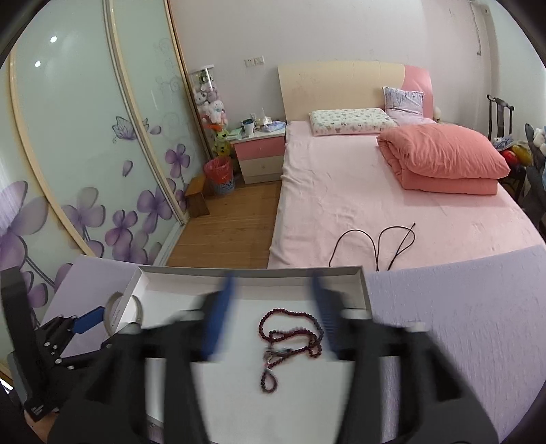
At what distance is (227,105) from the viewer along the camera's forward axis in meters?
1.774

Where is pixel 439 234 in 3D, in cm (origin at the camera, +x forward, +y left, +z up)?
(60.4, -62.4, -4.7)

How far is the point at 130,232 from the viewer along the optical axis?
43.70 inches

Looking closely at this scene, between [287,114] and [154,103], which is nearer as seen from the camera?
[154,103]

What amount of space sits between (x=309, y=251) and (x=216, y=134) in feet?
5.211

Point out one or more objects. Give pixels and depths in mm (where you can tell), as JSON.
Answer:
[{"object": "tray", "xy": [362, 290], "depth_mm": 213}, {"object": "black cord", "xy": [378, 244]}, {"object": "bead necklace", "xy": [290, 335]}, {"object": "bangle", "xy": [114, 313]}]

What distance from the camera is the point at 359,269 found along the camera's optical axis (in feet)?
0.735

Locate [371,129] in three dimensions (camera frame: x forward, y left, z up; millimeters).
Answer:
(1312, -726, 672)

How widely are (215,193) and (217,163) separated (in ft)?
0.951

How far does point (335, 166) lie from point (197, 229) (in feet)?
3.690

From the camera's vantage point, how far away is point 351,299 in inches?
8.82

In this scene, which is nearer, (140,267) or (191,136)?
(140,267)

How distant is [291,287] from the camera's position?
24.9 cm

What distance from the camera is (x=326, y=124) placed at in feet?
4.540

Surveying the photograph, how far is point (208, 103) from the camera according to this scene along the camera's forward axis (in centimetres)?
161.0

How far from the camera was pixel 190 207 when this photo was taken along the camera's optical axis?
5.526 feet

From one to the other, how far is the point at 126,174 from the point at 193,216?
0.743m

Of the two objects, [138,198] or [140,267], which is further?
[138,198]
